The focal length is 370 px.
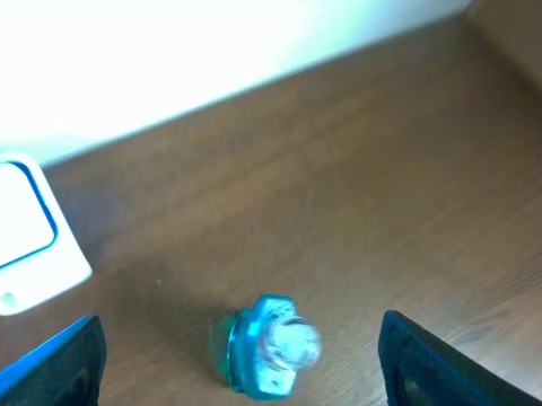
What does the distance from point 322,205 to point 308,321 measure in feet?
0.479

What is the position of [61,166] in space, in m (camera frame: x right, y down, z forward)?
(-0.247, -0.043, 0.414)

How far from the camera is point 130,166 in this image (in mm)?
435

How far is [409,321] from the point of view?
0.087m

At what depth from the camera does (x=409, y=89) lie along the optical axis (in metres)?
0.603

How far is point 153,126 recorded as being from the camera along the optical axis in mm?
465

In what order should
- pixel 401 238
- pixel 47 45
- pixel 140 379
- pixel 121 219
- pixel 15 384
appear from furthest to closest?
1. pixel 401 238
2. pixel 121 219
3. pixel 140 379
4. pixel 47 45
5. pixel 15 384

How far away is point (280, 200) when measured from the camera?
1.519 feet

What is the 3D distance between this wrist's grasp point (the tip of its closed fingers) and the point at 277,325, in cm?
17.2

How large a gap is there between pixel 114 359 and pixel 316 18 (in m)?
0.477

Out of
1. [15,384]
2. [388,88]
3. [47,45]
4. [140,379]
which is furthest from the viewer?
[388,88]

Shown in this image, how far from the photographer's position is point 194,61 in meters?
0.422

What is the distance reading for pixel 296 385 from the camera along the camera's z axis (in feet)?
1.236

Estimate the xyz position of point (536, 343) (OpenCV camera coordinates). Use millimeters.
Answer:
(320, 170, 462)

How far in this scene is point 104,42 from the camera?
328 millimetres

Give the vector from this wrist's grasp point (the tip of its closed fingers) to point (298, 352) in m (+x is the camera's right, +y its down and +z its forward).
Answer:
(0.027, 0.072, 0.165)

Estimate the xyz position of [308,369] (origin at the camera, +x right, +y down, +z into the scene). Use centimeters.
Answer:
(3.9, 17.5, 38.6)

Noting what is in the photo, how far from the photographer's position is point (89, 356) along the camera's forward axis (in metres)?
0.084

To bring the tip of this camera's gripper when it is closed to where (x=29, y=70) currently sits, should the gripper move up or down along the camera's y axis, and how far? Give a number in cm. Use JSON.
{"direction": "up", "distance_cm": 15.1}

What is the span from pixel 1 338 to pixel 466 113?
694mm

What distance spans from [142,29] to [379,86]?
1.267ft

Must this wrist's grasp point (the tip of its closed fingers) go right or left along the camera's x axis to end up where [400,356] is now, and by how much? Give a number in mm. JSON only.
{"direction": "right", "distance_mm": 37}

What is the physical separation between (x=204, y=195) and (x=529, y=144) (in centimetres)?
52.8

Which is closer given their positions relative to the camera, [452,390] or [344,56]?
[452,390]

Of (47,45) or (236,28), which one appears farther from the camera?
(236,28)

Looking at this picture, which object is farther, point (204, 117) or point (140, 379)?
point (204, 117)

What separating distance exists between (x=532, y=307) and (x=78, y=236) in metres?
0.556
